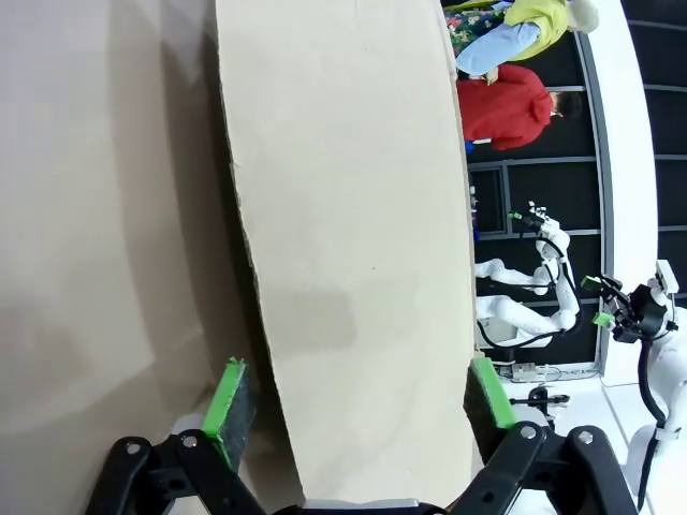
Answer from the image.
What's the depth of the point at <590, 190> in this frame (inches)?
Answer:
153.7in
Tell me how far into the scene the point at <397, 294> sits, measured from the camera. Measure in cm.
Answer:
17.7cm
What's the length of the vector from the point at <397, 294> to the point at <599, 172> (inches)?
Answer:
188.3in
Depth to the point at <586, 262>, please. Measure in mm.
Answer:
4104mm
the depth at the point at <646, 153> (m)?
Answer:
3.356m
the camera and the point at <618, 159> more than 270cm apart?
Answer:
yes
